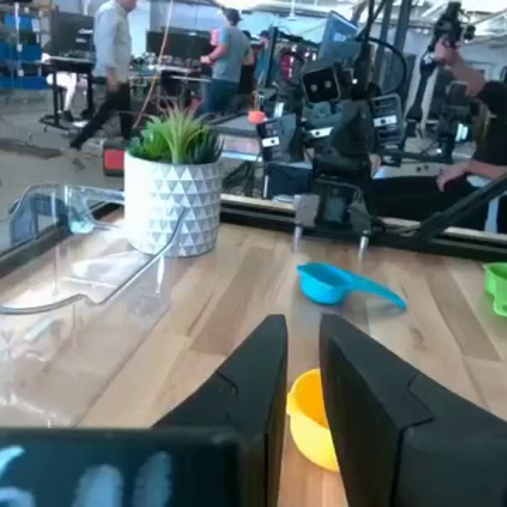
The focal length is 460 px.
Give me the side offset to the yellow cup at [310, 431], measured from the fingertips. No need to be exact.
right: 2 centimetres

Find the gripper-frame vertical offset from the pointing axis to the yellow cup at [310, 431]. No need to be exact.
down: 15 centimetres

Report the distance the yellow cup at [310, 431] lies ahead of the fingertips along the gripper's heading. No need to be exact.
14 centimetres

